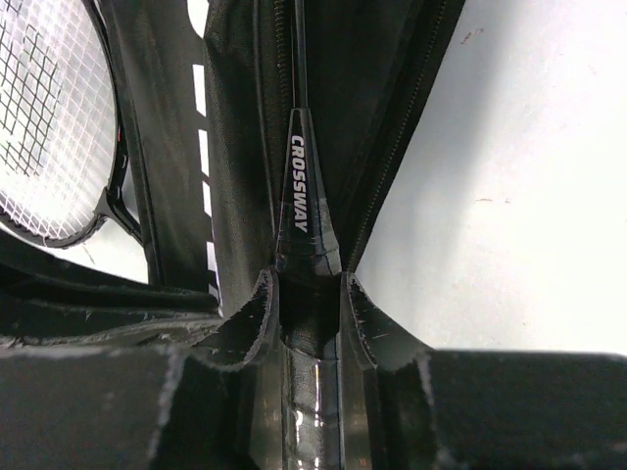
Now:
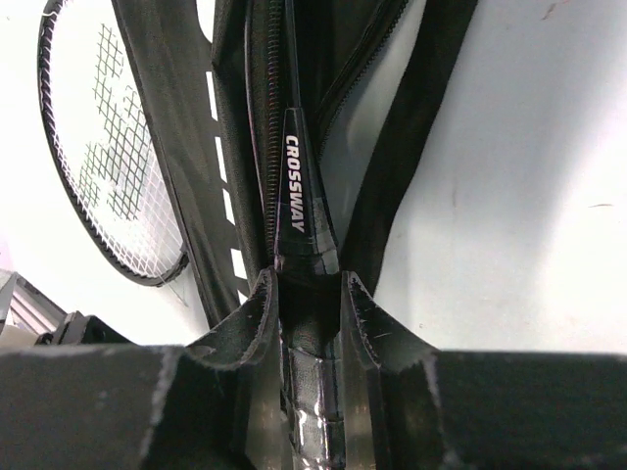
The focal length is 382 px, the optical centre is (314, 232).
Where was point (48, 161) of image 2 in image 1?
out of view
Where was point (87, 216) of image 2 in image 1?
out of view
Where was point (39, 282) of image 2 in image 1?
out of view
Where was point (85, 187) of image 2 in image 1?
out of view
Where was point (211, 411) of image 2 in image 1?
on the gripper
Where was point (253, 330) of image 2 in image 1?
on the gripper
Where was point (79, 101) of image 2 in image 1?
out of view
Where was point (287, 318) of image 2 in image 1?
on the gripper
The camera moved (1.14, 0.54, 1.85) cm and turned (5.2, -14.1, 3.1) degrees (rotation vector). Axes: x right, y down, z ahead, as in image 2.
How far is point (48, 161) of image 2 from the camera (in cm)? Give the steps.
Match in image 1: out of view, so can't triangulate
Estimated depth ≈ 38.5 cm
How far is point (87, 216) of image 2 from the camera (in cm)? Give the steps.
Match in image 1: out of view, so can't triangulate
Estimated depth ≈ 34.4 cm
